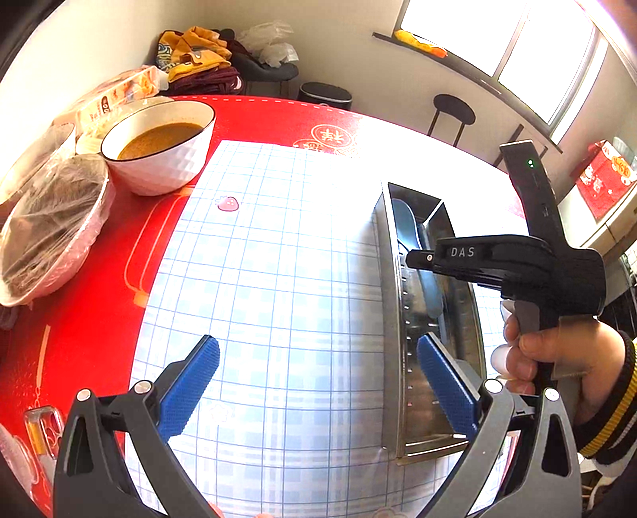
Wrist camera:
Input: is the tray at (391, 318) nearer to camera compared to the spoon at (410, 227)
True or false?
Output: True.
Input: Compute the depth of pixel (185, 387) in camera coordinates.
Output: 7.3 cm.
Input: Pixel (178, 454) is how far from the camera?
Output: 12.2 cm.
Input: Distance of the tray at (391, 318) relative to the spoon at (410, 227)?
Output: 12.1 cm.
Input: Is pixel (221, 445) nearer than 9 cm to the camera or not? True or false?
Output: False.
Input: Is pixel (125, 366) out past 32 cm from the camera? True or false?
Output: False.
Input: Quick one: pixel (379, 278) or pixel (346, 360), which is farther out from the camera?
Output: Pixel (379, 278).
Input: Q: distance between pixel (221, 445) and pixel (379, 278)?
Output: 21.0 cm.
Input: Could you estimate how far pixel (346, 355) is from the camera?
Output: 19.5 cm.
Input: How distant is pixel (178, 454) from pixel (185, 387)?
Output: 12.5 cm.
